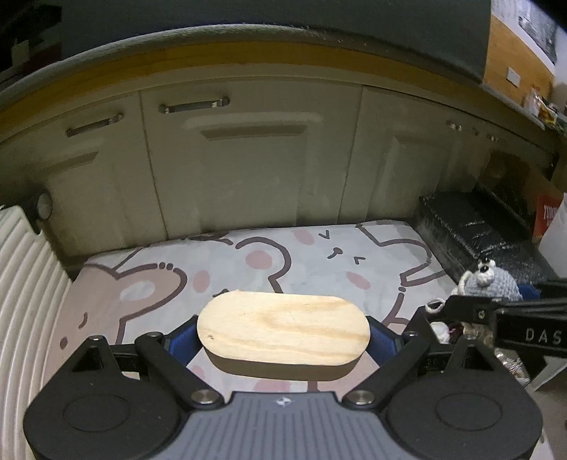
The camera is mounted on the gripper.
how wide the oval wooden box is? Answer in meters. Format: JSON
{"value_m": 0.05}
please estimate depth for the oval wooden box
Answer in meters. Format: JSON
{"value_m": 0.13}
